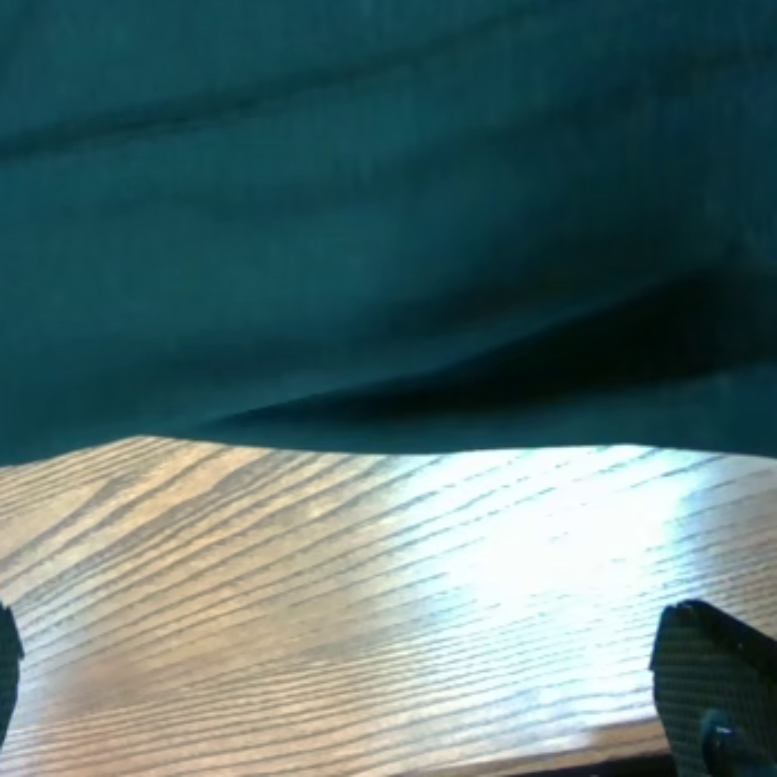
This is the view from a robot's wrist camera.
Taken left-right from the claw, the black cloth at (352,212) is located 0.005 meters right.
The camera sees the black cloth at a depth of 0.239 meters.
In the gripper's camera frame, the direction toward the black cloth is up.
